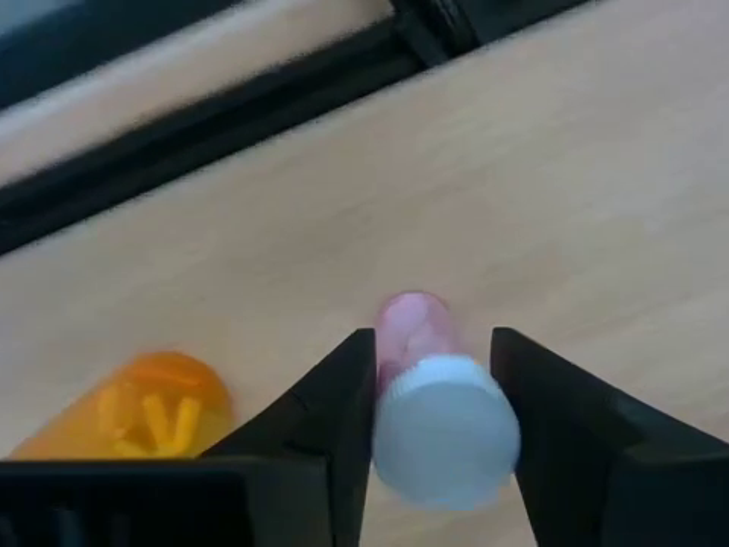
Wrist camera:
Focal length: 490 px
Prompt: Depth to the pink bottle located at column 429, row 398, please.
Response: 8.1 centimeters

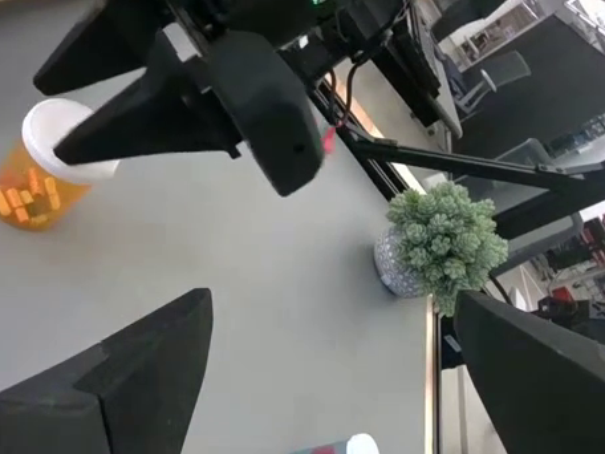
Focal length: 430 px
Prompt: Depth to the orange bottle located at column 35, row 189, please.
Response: 20.6 centimeters

